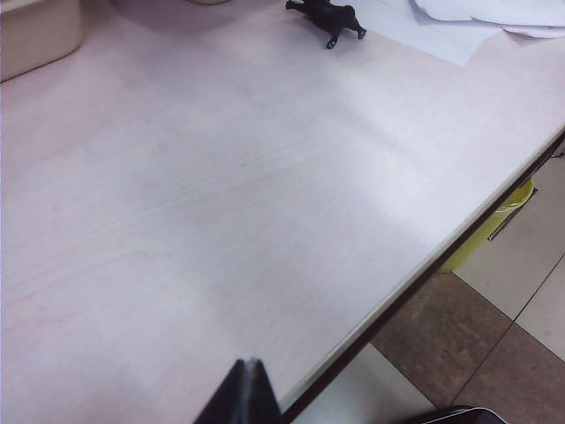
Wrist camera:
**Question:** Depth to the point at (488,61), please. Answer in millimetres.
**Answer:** 296

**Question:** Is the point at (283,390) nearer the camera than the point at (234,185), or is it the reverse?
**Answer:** point at (283,390)

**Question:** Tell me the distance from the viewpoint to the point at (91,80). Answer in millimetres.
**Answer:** 256

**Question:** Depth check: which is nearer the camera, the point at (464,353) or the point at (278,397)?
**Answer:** point at (278,397)

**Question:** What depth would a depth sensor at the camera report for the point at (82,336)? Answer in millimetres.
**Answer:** 163

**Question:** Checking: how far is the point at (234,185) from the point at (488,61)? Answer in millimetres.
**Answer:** 216

